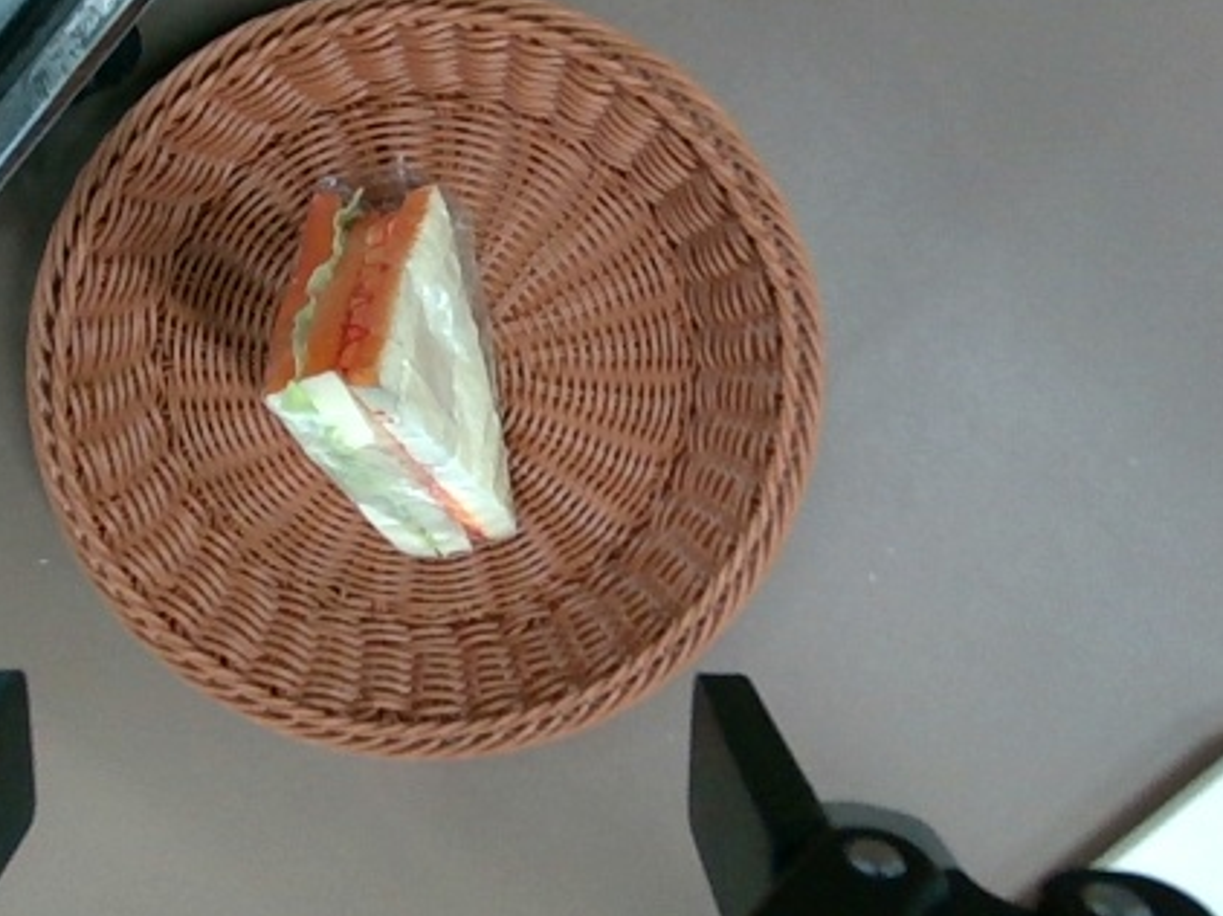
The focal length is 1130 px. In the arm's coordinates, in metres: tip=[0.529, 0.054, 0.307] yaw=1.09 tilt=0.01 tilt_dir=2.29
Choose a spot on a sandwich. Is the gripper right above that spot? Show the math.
Sandwich: at (389, 375)
Where the gripper would land: (407, 412)
Gap right in the image ≈ -0.005 m
Gap up in the image ≈ 0.013 m
Image right, in the arm's axes = (cos(yaw), sin(yaw)) = (cos(1.09), sin(1.09)) = (0.462, 0.887)
Image up, in the arm's axes = (-sin(yaw), cos(yaw)) = (-0.887, 0.462)
Move = gap right × image right + gap up × image up = -0.005 × (0.462, 0.887) + 0.013 × (-0.887, 0.462) = (-0.014, 0.002) m
Goal = tip + move = (0.529, 0.054) + (-0.014, 0.002) = (0.515, 0.056) m
Length of the move = √((-0.014)² + 0.002²) = 0.014 m
Lined up (within 0.02 m)? 0.014 < 0.02, so yes
